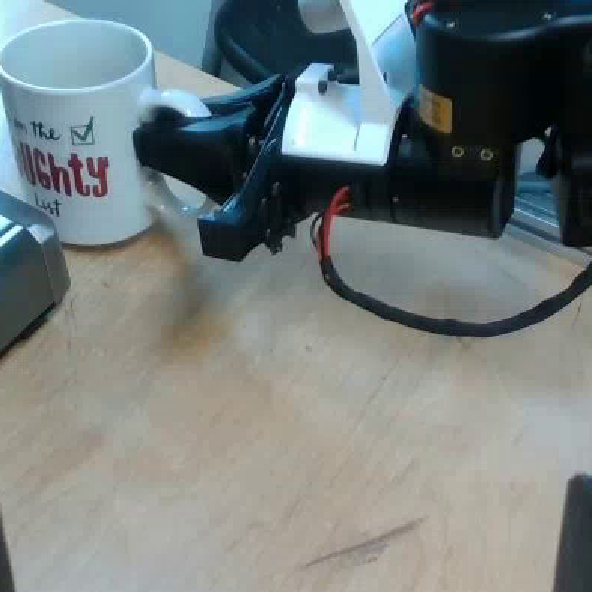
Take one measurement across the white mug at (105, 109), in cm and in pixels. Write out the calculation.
Physical size: about 12.0 cm
Edge pixels: (85, 20), (134, 235)
Apparent size = sqrt((134 - 85)^2 + (235 - 20)^2) = 221 px
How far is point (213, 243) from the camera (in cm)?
40.5
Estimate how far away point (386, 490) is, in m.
0.443
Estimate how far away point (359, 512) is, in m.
0.430
